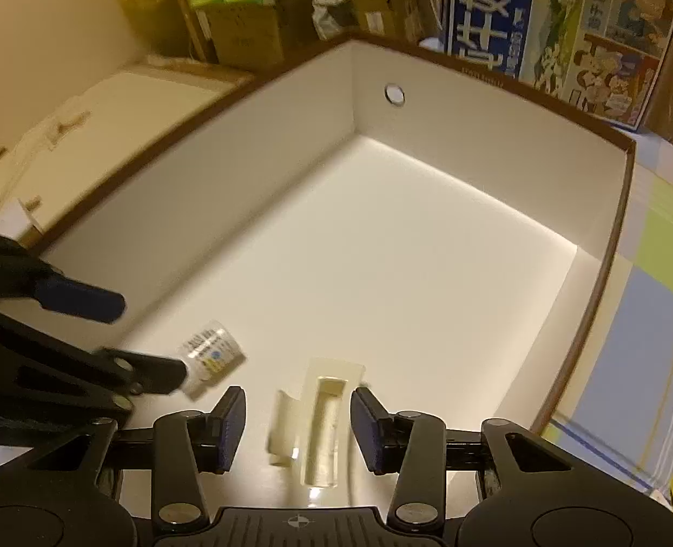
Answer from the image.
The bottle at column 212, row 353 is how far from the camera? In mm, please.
229 millimeters or so.
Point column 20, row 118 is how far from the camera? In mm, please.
1031 millimeters or so.
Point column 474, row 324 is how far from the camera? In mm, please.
259 millimeters or so.
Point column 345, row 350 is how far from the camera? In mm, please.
254 millimeters or so.
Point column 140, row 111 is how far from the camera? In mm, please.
1019 millimeters or so.
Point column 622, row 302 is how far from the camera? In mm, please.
263 millimeters or so.
